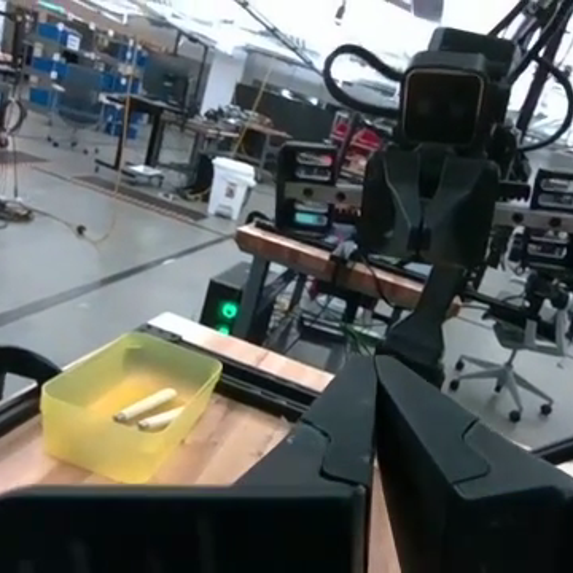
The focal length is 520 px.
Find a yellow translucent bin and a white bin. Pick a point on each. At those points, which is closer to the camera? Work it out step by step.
Yellow translucent bin: at (142, 365), depth ≈ 66.3 cm
White bin: at (234, 180), depth ≈ 532.4 cm
Depths: 66.3 < 532.4
Closer to the camera: yellow translucent bin
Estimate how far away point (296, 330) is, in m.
2.818
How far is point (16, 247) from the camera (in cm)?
330.5
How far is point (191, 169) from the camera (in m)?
5.633
